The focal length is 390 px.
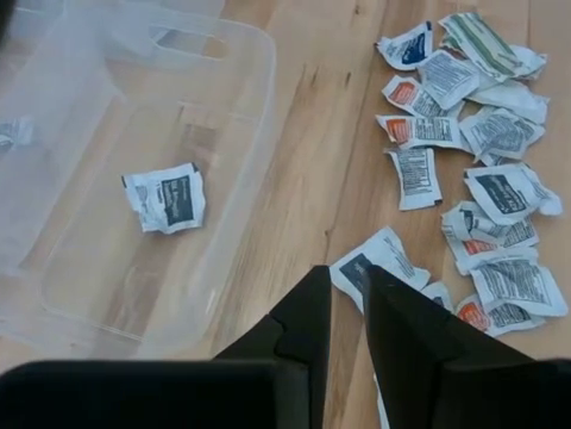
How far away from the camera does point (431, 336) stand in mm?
64

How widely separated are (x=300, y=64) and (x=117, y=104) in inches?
5.97

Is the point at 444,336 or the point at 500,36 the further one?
the point at 500,36

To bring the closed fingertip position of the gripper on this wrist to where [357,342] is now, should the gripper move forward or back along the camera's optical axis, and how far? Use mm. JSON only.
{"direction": "forward", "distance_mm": 123}

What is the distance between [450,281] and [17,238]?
0.976ft

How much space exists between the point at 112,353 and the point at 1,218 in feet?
0.44

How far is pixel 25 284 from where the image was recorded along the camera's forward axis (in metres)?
0.27

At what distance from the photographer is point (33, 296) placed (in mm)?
265

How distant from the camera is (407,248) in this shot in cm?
25.2

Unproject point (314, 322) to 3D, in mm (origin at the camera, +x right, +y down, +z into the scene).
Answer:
(5, 20, 71)

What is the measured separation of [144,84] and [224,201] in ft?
0.43

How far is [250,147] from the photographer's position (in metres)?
0.29

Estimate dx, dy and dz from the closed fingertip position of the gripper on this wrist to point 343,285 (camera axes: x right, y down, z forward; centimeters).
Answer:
(1.9, 2.5, 13.4)

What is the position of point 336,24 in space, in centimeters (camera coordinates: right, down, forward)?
(4.4, -16.5, 33.3)

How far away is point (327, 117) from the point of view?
297 mm

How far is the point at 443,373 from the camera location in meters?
0.06

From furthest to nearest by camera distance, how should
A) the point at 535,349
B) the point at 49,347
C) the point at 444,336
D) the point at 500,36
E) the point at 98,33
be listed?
the point at 98,33
the point at 500,36
the point at 49,347
the point at 535,349
the point at 444,336

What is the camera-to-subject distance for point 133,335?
248 mm

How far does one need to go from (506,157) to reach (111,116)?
30.4cm

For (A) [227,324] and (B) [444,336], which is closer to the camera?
(B) [444,336]

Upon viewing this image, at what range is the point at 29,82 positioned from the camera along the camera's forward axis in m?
0.34

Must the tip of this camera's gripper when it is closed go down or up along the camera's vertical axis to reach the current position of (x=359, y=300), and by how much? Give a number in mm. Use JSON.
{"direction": "down", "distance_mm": 33}

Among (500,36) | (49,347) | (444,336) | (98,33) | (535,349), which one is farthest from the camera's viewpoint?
(98,33)

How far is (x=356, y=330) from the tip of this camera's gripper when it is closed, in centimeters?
13.8

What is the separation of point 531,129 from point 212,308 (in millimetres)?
259

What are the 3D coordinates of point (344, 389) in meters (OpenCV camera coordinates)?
(0.035, 0.102, 0.222)

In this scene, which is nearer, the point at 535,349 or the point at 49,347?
the point at 535,349
